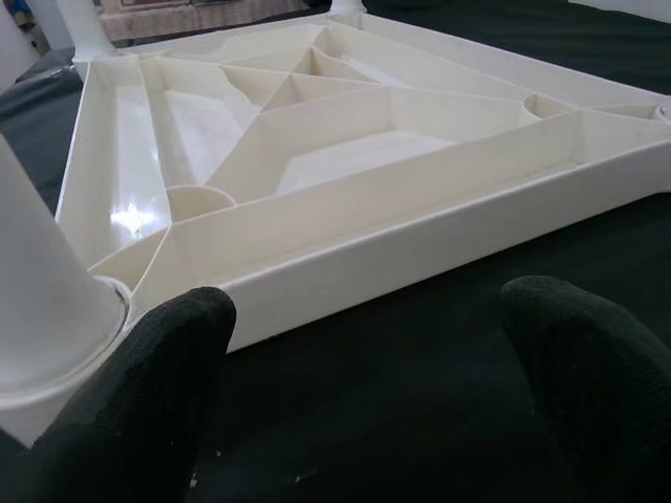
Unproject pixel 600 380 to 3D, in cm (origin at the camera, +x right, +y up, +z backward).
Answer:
(4.1, -2.1, -7.0)

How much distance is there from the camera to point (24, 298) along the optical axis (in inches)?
4.27

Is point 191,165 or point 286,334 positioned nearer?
point 286,334

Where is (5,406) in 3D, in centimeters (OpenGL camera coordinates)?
(-8.6, -4.0, -10.9)

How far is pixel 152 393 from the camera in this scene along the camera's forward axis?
0.214ft

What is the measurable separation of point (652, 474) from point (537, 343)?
0.029m

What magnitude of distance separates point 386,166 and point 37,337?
5.98 inches

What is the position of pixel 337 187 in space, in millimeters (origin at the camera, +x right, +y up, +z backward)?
(-3, 30, -201)

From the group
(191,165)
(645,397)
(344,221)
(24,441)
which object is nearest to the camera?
(645,397)

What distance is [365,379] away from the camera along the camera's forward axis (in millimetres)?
156

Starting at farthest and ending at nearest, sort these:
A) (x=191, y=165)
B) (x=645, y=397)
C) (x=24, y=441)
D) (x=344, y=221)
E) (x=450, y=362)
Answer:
(x=191, y=165), (x=344, y=221), (x=450, y=362), (x=24, y=441), (x=645, y=397)

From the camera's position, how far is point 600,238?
207 mm

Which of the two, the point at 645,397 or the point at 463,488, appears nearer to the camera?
the point at 645,397

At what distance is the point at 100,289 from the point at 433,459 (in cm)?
11.4

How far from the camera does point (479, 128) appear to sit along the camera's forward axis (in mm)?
279

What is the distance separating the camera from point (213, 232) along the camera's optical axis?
0.607 feet

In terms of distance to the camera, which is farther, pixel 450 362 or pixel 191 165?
pixel 191 165

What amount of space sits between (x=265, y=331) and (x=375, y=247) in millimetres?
54

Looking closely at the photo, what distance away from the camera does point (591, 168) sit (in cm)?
19.2

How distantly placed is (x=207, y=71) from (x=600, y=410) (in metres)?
0.426

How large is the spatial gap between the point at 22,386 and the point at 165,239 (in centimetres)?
7.3

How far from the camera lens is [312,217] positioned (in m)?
0.204

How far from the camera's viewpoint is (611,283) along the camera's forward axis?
18.4 centimetres
